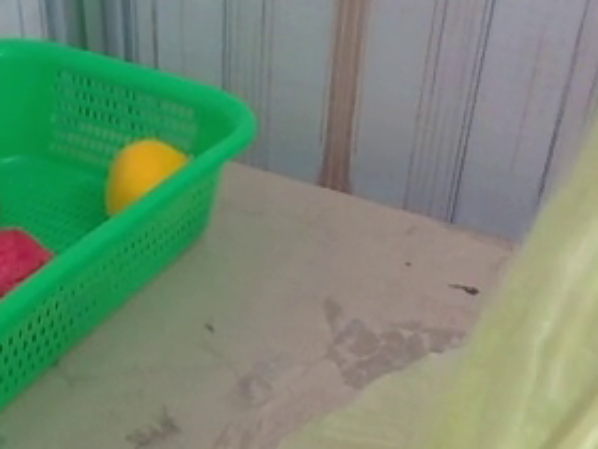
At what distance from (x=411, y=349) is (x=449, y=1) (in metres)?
0.299

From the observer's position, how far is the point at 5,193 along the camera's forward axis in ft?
2.255

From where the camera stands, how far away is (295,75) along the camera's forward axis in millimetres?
776

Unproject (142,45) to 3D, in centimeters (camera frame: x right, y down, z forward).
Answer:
(-14.7, -16.8, 82.7)

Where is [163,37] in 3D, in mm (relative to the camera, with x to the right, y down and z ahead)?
(-125, -174, 814)

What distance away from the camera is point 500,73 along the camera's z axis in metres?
0.693

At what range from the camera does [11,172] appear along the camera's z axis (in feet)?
2.351

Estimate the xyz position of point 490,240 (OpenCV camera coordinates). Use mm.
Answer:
(160, 13, 684)

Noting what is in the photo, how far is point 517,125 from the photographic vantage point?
70.6 cm

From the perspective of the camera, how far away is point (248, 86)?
801 mm

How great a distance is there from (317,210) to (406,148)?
0.114 meters

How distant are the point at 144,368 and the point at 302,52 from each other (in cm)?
35.1

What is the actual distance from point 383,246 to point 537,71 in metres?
0.193

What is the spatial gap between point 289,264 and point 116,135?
0.600 feet

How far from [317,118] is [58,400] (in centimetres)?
38.3

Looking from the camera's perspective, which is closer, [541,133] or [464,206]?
[541,133]

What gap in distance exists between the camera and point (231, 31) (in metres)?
0.782

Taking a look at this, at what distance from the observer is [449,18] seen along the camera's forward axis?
692 millimetres

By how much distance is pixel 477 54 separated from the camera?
0.695 m
